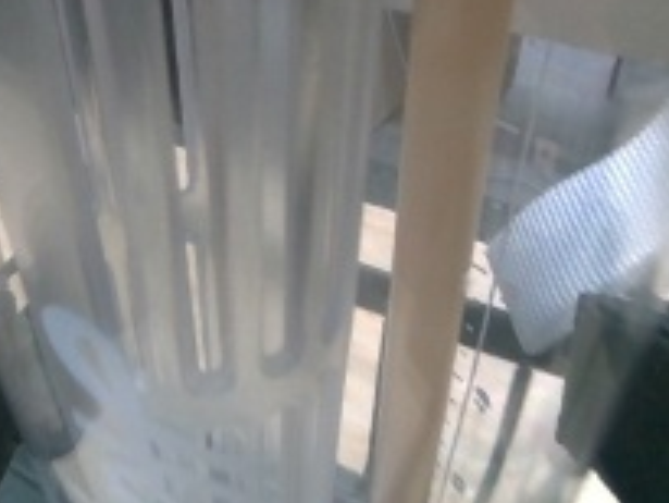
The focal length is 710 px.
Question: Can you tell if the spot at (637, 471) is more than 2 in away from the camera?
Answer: yes

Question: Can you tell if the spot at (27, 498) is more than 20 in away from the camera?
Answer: no

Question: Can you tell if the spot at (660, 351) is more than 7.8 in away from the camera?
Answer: no

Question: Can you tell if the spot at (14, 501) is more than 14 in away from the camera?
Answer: no

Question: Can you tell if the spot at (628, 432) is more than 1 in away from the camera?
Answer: yes

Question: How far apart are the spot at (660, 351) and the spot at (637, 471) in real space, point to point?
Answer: 0.6 in

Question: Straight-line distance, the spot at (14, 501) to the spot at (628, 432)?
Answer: 7.6 in

